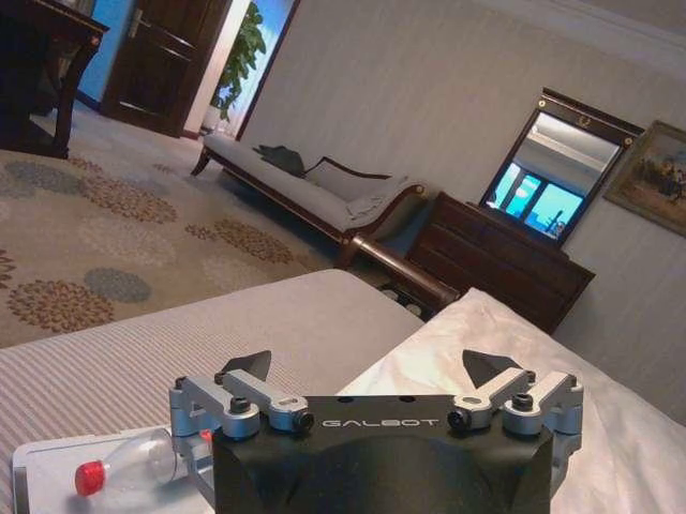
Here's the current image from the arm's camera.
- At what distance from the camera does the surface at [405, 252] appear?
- It's 3417 millimeters away.
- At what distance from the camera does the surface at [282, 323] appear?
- It's 1042 millimeters away.
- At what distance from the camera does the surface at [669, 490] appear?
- It's 780 millimeters away.
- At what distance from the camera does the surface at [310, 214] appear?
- It's 3092 millimeters away.
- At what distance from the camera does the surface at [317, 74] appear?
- It's 3733 millimeters away.
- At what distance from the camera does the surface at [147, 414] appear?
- It's 601 millimeters away.
